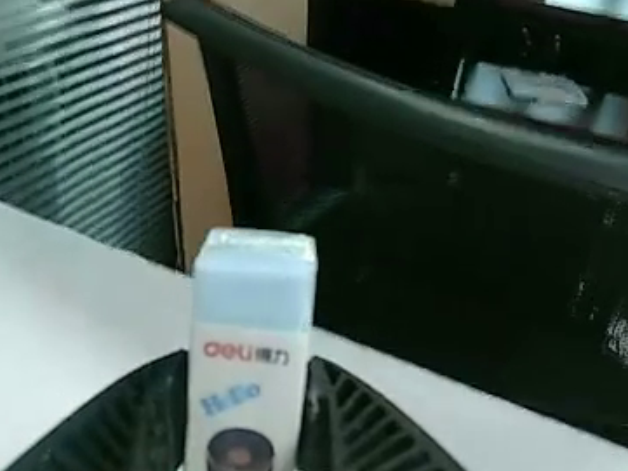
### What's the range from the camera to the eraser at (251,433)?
Approximately 12.5 centimetres

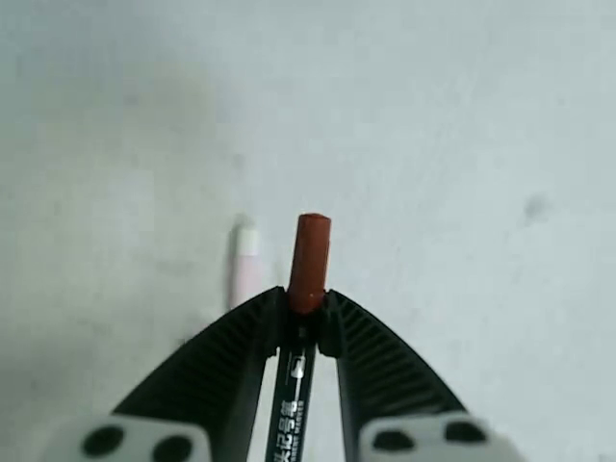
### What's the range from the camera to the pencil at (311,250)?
Approximately 13.5 centimetres

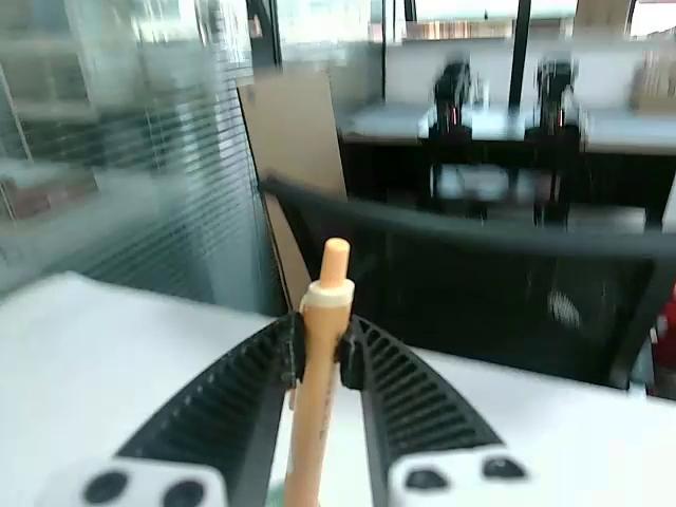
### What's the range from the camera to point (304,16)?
Approximately 137.5 centimetres

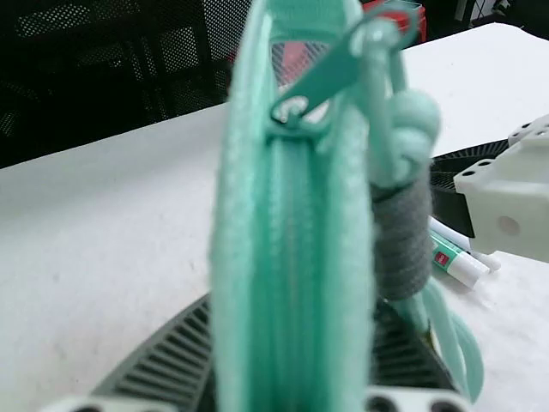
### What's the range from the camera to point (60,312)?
Approximately 34.0 centimetres

